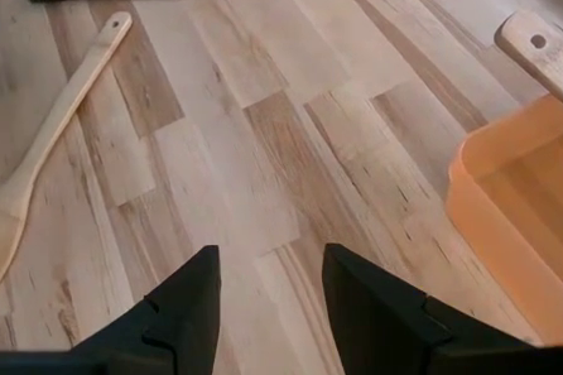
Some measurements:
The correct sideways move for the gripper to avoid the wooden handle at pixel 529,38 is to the left.
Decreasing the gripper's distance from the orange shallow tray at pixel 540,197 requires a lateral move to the right.
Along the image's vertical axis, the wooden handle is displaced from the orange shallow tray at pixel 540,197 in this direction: up.
